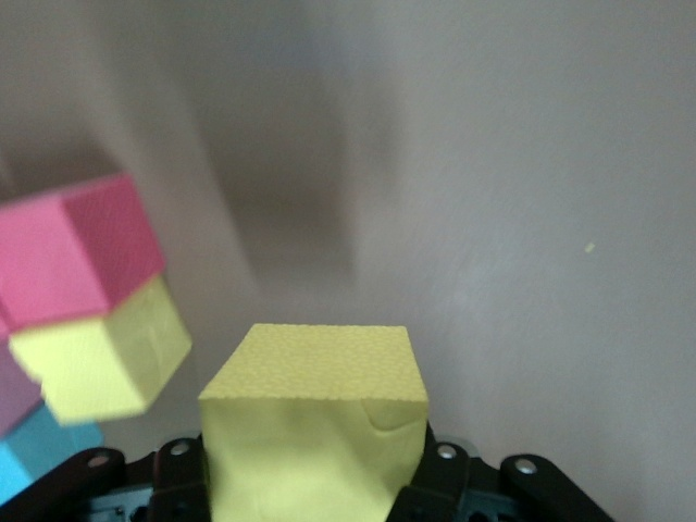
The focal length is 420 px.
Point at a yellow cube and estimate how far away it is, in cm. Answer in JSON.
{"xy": [315, 410], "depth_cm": 10.7}
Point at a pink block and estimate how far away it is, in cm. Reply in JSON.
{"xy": [78, 245], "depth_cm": 19.8}
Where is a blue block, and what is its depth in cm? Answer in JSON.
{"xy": [39, 443], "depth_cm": 28.2}
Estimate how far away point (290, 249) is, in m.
0.26
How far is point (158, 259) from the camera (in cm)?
25.8
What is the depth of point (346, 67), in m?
0.21
